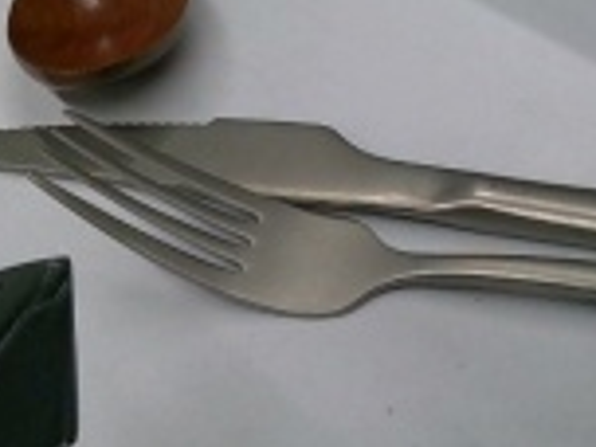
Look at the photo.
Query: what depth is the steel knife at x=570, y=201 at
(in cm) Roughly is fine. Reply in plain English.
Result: The depth of the steel knife at x=570, y=201 is 15 centimeters.
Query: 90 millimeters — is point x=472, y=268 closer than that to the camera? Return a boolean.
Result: false
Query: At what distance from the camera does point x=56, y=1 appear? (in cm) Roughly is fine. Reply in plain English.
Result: The distance between the lens and point x=56, y=1 is 20 centimeters.
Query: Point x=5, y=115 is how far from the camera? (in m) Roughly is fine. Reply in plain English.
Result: Point x=5, y=115 has a depth from the camera of 0.19 meters.
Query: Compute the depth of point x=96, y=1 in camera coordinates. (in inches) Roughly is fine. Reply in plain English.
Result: Point x=96, y=1 appears at a camera distance of 8 inches.
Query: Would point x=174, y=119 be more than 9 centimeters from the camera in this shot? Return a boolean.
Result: true
